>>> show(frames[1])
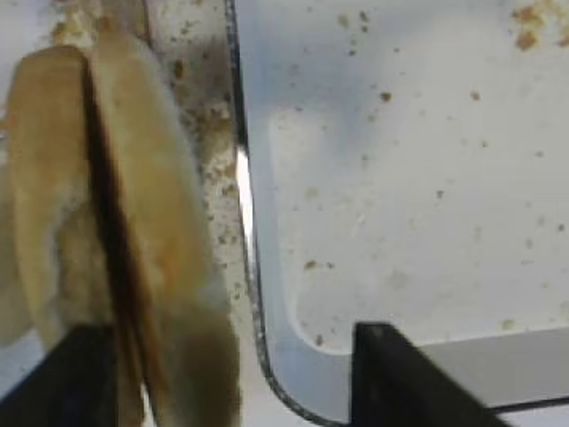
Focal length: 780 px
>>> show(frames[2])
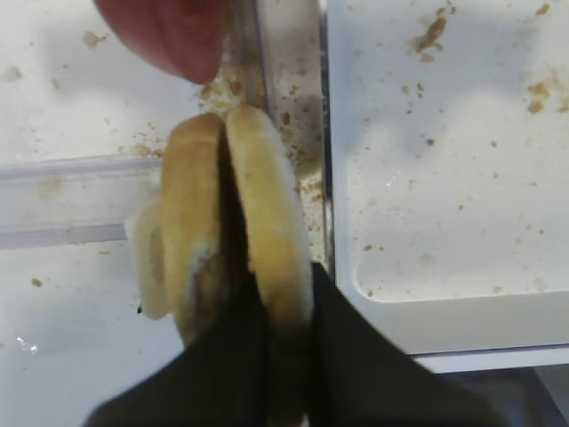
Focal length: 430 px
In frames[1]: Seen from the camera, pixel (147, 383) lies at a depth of 14.6 cm.
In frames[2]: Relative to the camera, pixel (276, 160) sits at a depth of 9.9 cm.
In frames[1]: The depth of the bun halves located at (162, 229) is 12.1 cm.
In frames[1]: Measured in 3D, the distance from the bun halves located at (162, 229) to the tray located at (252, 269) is 9.0 cm.
